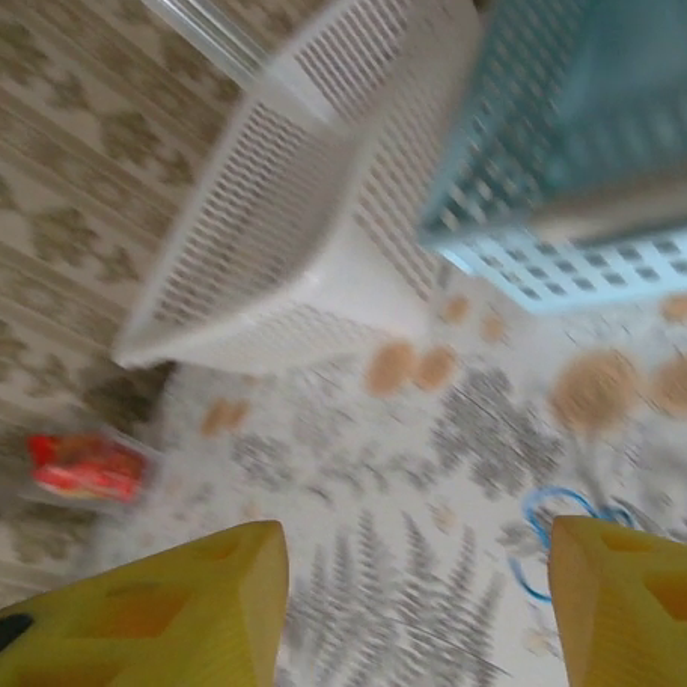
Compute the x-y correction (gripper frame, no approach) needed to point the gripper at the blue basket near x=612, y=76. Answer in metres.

Right 0.125 metres, up 0.058 metres

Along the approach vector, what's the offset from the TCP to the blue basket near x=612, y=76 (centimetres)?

31.9 centimetres

